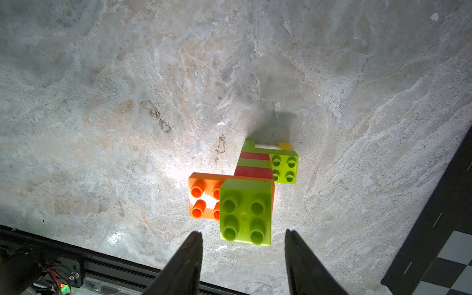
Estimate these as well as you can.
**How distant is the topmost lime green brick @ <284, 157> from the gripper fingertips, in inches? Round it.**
4

